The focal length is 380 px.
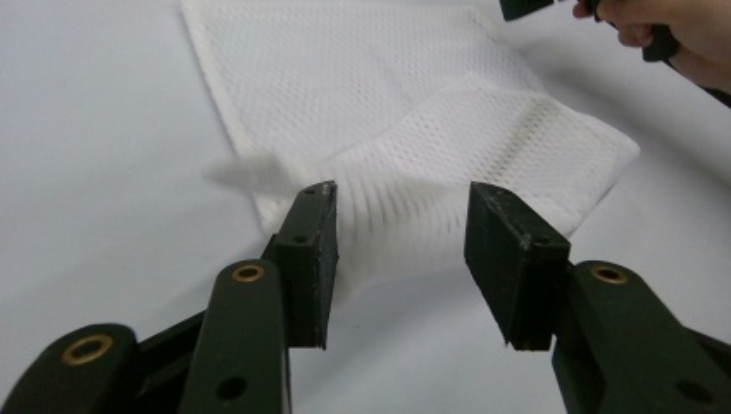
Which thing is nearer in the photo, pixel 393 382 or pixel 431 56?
pixel 393 382

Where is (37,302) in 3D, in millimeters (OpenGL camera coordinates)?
(-138, -40, -156)

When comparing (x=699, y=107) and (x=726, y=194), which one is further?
(x=699, y=107)

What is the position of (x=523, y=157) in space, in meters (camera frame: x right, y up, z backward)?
(0.114, 0.036, -0.269)

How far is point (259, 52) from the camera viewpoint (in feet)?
0.869

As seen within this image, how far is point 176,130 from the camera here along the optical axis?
0.215 m

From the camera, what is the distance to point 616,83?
387mm

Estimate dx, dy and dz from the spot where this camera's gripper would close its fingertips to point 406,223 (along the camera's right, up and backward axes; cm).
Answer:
(1.0, -0.6, -7.3)

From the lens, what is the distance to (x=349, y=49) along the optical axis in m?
0.295

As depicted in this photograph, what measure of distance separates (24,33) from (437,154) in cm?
26.3

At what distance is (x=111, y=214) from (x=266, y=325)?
0.538ft

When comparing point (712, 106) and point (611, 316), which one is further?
point (712, 106)

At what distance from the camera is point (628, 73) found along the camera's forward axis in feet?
1.329

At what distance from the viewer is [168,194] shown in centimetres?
19.5

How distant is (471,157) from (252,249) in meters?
0.166

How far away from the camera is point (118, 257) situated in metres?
0.173

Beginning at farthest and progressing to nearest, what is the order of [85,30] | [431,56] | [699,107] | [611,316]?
[699,107] > [431,56] > [85,30] > [611,316]

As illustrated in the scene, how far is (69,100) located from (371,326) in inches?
8.12

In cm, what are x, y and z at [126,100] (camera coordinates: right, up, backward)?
(-13.9, 6.2, -21.6)

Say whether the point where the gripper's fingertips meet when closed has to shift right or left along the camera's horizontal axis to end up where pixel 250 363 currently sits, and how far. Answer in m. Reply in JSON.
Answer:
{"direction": "left", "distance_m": 0.026}

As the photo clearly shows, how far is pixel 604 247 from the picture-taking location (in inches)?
10.39

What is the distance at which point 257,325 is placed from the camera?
2.39 inches

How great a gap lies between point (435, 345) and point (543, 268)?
0.131 metres

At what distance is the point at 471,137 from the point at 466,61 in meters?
0.093

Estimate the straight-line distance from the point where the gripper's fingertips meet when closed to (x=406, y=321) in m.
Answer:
0.102

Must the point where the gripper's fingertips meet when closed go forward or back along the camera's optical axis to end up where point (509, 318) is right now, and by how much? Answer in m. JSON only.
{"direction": "back", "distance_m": 0.030}

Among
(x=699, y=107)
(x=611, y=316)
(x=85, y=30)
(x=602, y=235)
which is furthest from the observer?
(x=699, y=107)
